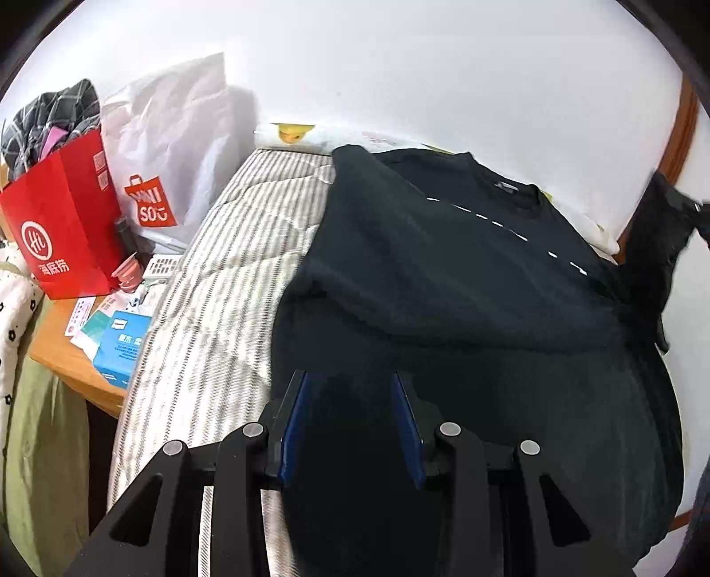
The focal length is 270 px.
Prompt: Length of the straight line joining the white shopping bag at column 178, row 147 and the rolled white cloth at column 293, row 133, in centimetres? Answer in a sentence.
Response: The distance of the white shopping bag at column 178, row 147 from the rolled white cloth at column 293, row 133 is about 16.7 cm.

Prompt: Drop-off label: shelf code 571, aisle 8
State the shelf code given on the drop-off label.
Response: Shelf code 571

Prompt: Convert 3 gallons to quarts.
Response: 12 quarts

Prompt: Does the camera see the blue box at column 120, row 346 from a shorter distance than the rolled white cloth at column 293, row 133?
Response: yes

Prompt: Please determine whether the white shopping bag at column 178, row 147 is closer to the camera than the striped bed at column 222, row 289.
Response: no

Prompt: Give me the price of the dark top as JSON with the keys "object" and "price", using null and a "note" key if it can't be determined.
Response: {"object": "dark top", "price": null, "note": "The price can't be told from the photo."}

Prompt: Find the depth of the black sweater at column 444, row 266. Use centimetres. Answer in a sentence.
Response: The camera is separated from the black sweater at column 444, row 266 by 22.0 cm.

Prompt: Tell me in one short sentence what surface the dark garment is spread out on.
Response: It is spread out on a bed with a striped cover.

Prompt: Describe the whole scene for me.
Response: A dark long-sleeved top lies partly folded over on a bed, with a black two-fingered gripper reaching in from the bottom of the view. To the left, a wooden bedside surface holds a red bag, a white plastic bag, a blue box and some small items. A plain white wall is behind the bed.

